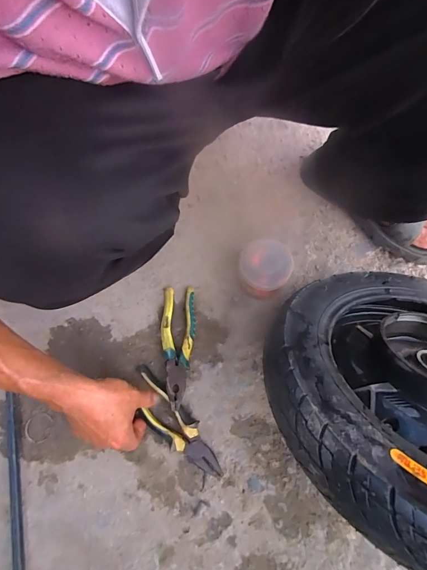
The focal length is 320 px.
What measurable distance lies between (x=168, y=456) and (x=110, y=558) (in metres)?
0.15

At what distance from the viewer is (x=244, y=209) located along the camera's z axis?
62.9 centimetres

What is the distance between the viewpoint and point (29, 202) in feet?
0.77

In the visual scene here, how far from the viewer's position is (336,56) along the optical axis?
318 millimetres

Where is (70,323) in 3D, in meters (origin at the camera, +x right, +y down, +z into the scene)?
(-0.244, 0.066, 0.537)

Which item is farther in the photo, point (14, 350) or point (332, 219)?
point (332, 219)

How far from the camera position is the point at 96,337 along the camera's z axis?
0.53m

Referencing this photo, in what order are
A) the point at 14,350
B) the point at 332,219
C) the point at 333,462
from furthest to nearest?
1. the point at 332,219
2. the point at 14,350
3. the point at 333,462

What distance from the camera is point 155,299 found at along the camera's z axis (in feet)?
1.81

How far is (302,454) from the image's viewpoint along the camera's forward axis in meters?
0.29

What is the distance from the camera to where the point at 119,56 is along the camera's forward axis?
8.60 inches

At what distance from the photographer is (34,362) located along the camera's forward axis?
33.7 centimetres

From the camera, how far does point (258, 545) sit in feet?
1.42

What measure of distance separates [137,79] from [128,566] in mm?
563

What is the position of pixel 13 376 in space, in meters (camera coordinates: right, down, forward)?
(-0.203, 0.093, 0.318)

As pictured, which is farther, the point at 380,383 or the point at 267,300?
the point at 267,300

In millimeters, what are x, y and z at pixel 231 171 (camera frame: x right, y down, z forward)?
(35, -225, 658)

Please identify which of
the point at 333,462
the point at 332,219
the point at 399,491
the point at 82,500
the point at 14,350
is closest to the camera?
the point at 399,491

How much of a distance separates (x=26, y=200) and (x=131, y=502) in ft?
1.41

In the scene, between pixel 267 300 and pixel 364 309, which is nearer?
pixel 364 309

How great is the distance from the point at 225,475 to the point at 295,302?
0.895 feet

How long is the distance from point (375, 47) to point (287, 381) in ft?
1.03

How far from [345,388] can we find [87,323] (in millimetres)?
408
